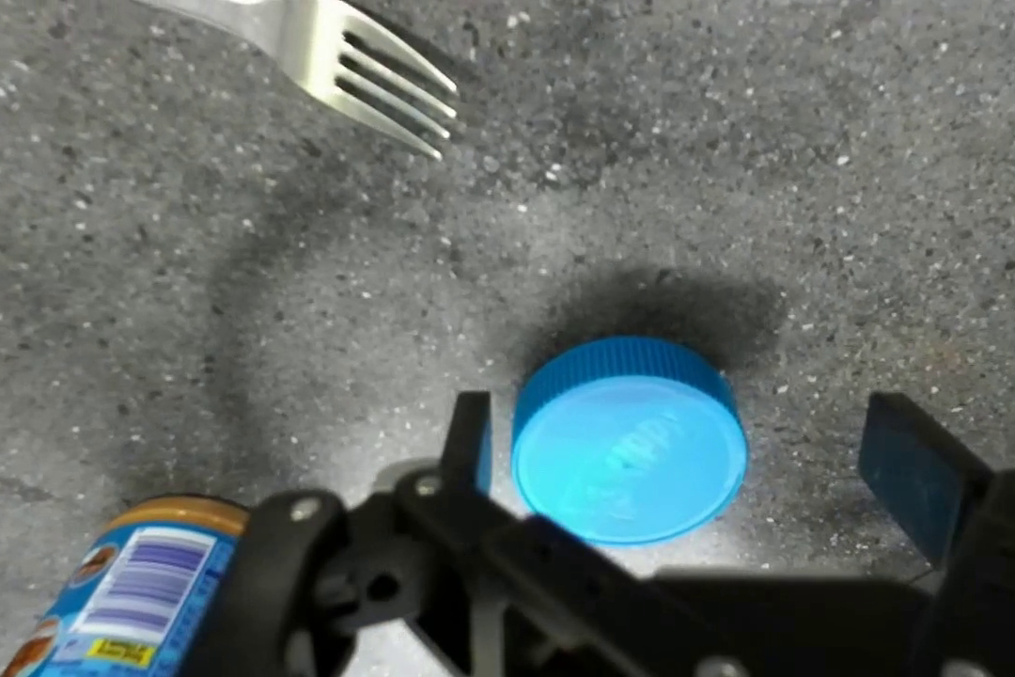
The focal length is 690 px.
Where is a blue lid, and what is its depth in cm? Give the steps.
Pixel: (629, 457)
Opposite edges: (513, 440), (745, 440)
Size in pixels = 745 - 513 = 232 px
True size ≈ 6.5 cm
Depth = focal length × true size / size in pixels = 690 × 6.5 / 232 = 19.3 cm
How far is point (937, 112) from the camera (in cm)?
16.6
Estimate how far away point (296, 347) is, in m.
0.20
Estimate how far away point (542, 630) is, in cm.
8.3
